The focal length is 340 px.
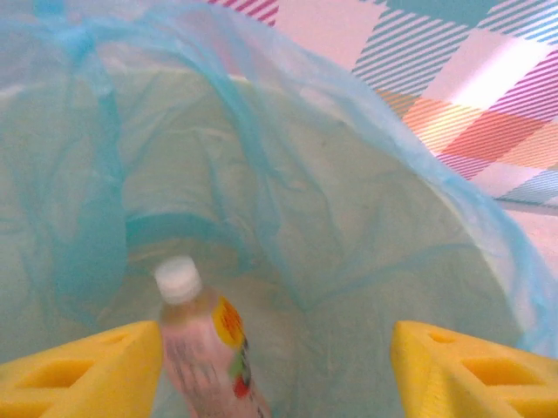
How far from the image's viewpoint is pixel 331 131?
151mm

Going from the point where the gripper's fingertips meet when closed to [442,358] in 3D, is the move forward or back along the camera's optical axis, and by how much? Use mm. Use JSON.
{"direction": "back", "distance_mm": 24}

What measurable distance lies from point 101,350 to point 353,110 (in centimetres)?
12.3

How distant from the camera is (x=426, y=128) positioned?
42.7cm

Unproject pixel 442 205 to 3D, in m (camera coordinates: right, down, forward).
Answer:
(0.071, -0.002, 0.144)

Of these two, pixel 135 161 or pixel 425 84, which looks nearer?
pixel 135 161

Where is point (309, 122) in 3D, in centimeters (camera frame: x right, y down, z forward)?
(1.6, -3.9, 15.2)

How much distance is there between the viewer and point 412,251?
0.532 feet

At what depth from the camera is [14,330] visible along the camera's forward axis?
20.7 centimetres

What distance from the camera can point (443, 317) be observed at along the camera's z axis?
15.5 centimetres

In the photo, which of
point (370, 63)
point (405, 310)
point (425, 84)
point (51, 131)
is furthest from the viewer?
point (425, 84)

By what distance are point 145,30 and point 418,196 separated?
13.4 centimetres

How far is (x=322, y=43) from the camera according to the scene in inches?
12.64

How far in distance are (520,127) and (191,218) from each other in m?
0.42

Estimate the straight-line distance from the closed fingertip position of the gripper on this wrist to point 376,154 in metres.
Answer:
0.09

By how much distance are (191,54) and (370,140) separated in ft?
0.28

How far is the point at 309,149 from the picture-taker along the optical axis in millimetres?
162

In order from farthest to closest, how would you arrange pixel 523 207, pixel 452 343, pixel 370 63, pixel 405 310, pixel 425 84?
1. pixel 523 207
2. pixel 425 84
3. pixel 370 63
4. pixel 405 310
5. pixel 452 343

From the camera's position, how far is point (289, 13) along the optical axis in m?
0.29

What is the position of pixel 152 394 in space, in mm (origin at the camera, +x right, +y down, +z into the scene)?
(-31, 47, 87)

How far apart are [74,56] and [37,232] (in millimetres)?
105

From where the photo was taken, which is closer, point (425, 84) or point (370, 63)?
point (370, 63)

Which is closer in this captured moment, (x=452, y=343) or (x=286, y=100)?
(x=452, y=343)

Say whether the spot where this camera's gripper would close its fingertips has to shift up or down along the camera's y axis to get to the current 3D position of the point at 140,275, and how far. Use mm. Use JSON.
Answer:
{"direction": "down", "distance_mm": 22}

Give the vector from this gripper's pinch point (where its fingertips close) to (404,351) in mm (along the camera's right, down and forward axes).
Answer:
(32, 0, -7)

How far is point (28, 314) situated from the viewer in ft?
0.71

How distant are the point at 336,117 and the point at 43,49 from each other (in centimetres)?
11.6
